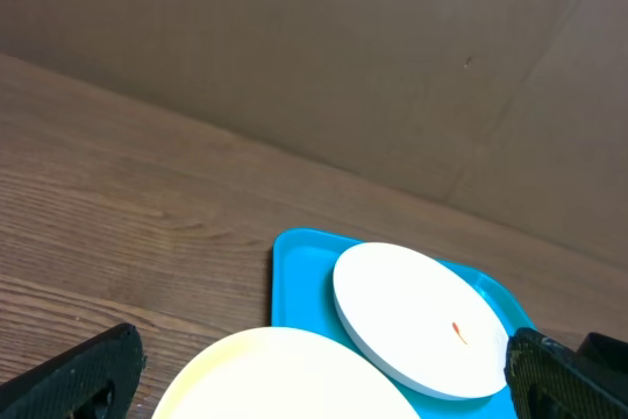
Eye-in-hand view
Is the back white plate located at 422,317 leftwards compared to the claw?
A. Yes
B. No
B
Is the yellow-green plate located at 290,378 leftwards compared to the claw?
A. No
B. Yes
B
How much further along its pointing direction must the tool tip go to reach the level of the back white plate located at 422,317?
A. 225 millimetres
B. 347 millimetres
A
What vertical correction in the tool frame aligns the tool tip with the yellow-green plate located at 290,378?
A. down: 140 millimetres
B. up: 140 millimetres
A
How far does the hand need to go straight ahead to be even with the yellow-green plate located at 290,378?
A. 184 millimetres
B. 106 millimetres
B
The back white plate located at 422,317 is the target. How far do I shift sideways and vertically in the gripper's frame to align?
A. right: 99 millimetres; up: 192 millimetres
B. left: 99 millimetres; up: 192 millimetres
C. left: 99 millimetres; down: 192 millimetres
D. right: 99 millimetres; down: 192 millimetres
D
